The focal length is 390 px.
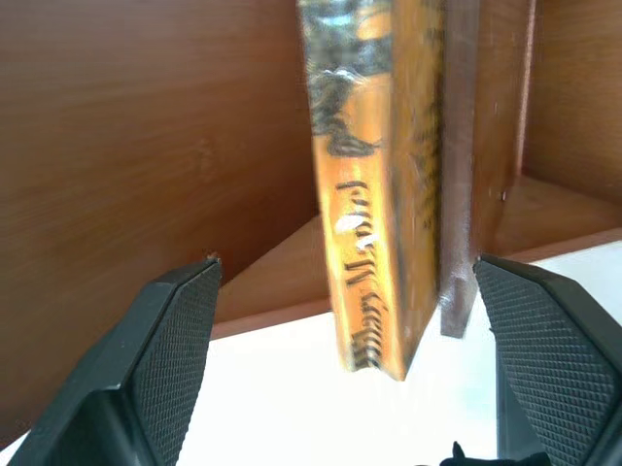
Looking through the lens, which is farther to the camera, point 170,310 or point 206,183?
point 206,183

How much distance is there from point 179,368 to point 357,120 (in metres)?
0.061

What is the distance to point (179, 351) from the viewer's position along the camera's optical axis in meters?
0.075

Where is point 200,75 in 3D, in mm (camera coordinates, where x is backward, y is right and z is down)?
(-178, -52, -75)

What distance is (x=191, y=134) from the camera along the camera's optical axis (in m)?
0.179

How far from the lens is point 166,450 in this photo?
0.070m

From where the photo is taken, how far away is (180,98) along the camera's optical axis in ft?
0.559

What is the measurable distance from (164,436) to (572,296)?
82 millimetres

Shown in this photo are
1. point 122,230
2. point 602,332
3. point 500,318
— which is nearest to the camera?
point 602,332

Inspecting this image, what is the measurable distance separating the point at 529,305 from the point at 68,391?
8.8 cm

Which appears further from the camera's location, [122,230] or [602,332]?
[122,230]

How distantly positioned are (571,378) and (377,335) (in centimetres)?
4.3

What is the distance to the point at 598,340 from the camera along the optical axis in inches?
2.54

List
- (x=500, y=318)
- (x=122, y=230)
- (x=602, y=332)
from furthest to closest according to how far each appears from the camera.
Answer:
(x=122, y=230) > (x=500, y=318) > (x=602, y=332)

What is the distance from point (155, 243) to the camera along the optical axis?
17.1 cm

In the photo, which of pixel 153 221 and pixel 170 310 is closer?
pixel 170 310

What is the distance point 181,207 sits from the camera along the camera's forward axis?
0.593 ft

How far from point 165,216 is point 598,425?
16.4 cm

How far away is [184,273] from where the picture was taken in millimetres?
86

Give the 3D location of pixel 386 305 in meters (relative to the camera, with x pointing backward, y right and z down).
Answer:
(-0.094, 0.018, 0.017)

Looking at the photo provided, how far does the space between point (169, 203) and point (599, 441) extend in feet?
0.544

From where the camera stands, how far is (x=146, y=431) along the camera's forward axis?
63 mm

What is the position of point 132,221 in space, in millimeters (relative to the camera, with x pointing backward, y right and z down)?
(-159, -74, -5)
